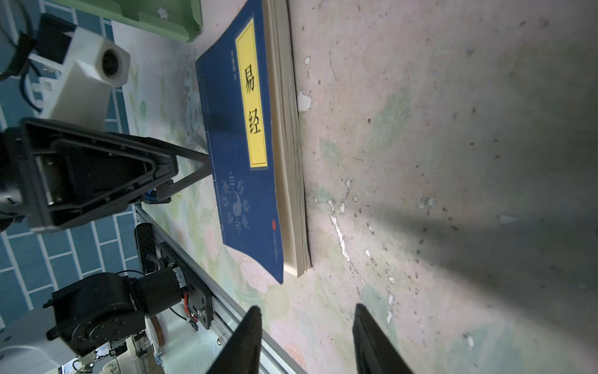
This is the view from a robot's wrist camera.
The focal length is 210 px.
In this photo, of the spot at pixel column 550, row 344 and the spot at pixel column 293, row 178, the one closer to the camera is the spot at pixel column 550, row 344.
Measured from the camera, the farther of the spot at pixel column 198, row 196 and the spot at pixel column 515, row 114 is the spot at pixel column 198, row 196.
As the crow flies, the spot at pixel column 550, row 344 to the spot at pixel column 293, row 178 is 6in.
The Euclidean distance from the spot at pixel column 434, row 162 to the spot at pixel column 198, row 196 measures 11in.
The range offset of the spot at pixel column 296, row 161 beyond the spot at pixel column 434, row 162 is 2in.
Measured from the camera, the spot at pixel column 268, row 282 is 9in away.
